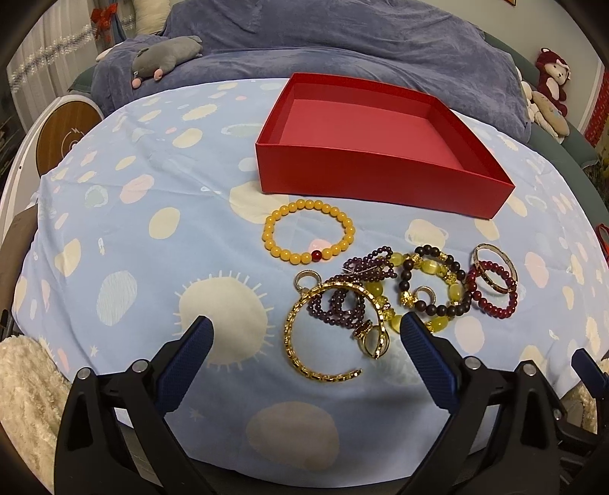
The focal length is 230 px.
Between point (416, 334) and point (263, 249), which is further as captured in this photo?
point (263, 249)

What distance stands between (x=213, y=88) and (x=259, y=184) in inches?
14.44

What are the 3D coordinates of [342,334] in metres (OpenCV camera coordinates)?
(0.023, 0.053, 0.133)

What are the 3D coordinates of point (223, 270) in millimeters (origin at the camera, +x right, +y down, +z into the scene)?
(-56, 16, 154)

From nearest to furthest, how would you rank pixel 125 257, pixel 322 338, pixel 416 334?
pixel 416 334, pixel 322 338, pixel 125 257

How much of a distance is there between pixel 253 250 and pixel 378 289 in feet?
0.296

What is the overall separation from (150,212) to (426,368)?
9.30 inches

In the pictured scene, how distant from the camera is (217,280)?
0.150 metres

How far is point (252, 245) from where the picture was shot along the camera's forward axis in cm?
16.7

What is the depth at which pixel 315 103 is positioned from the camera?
0.317 meters

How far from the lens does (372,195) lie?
188 millimetres

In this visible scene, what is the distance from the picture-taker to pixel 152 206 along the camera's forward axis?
188 millimetres

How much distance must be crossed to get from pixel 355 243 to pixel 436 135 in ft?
0.865

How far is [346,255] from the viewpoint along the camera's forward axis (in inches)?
6.50

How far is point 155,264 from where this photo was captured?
0.154 meters

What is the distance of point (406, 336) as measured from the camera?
4.10 inches

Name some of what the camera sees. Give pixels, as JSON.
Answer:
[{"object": "red box", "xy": [381, 152]}, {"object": "gold chain bangle", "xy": [316, 334]}]

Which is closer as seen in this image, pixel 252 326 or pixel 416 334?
pixel 416 334
